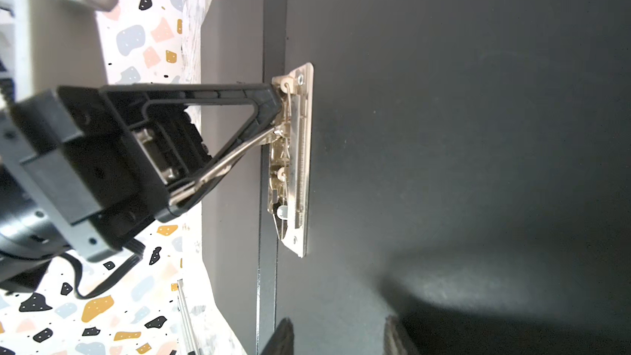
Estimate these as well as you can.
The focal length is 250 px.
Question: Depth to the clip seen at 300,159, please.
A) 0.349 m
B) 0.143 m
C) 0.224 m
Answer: B)

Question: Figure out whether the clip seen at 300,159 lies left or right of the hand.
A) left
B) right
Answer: A)

